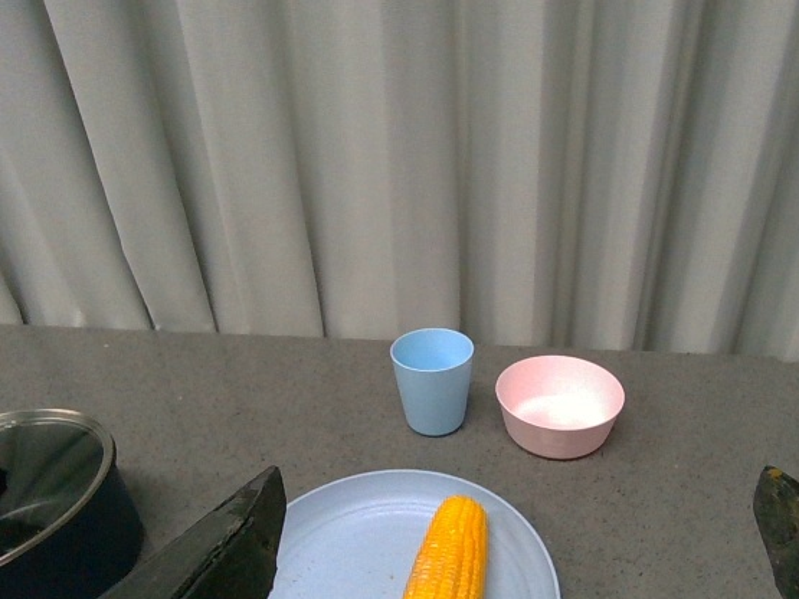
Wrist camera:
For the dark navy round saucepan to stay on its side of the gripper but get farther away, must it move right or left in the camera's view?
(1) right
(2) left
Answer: (2)
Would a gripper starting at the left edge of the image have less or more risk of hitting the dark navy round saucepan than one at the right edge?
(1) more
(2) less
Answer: (1)
